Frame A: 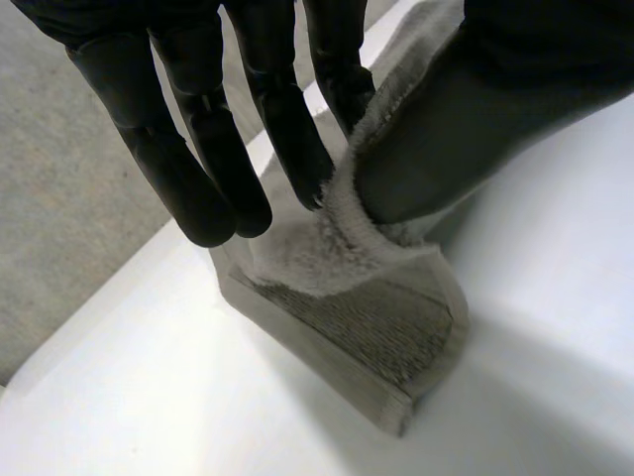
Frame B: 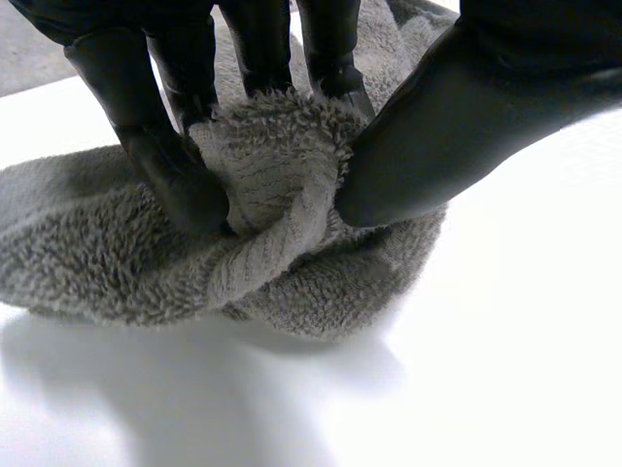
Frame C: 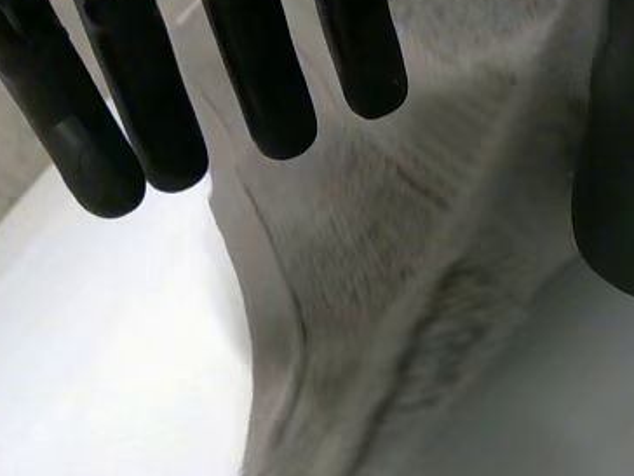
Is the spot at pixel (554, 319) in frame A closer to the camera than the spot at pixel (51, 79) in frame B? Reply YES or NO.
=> YES
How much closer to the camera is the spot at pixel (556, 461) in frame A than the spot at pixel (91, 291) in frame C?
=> 222 millimetres
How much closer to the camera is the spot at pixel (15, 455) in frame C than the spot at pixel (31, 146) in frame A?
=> 272 millimetres
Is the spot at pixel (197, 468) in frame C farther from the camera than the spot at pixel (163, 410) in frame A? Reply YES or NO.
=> NO
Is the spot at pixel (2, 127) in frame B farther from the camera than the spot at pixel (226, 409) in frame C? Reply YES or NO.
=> YES
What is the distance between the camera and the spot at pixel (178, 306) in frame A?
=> 376 millimetres
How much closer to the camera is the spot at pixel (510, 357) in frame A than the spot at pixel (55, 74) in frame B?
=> 452 millimetres
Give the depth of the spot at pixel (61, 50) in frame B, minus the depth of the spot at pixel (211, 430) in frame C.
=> 392 millimetres
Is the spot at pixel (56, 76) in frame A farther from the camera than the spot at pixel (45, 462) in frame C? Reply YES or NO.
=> YES
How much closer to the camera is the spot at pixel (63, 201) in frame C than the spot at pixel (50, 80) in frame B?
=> 98 millimetres
